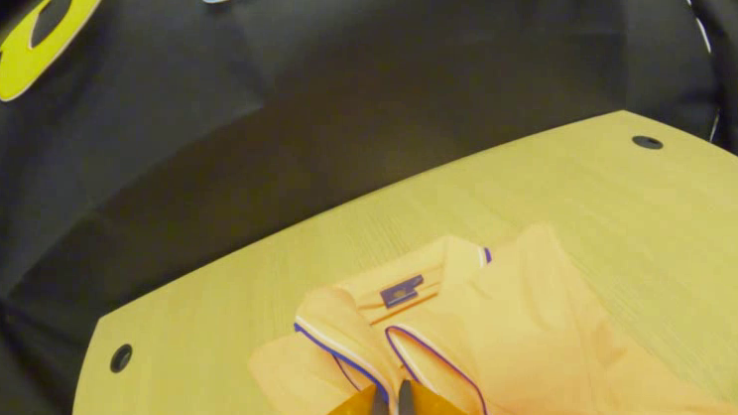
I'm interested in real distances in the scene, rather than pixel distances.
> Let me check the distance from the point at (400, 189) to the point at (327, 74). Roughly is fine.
about 0.20 m
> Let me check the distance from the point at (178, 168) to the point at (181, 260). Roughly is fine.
about 0.17 m
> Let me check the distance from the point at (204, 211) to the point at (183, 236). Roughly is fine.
about 0.06 m
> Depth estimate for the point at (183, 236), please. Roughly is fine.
about 0.42 m
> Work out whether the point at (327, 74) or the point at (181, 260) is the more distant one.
the point at (181, 260)
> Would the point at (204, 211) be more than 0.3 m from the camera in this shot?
yes
